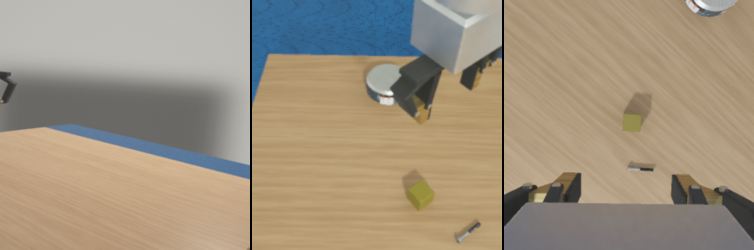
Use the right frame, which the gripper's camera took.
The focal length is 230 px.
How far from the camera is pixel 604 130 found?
0.379 m

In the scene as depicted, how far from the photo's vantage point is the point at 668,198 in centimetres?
40.0

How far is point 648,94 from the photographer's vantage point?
0.372 m

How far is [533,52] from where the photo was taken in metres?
0.358

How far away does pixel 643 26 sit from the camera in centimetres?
35.6

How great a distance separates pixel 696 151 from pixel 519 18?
359 millimetres

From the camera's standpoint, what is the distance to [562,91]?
36.8 centimetres

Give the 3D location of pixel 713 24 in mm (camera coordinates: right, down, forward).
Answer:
(137, -162, 358)

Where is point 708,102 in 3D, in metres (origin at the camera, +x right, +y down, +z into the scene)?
(0.134, -0.038, 0.377)

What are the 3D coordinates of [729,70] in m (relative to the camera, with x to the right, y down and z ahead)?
(0.167, -0.090, 0.370)

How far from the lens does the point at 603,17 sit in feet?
1.156

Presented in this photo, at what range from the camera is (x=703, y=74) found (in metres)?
0.370

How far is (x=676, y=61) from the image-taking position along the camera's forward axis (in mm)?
365
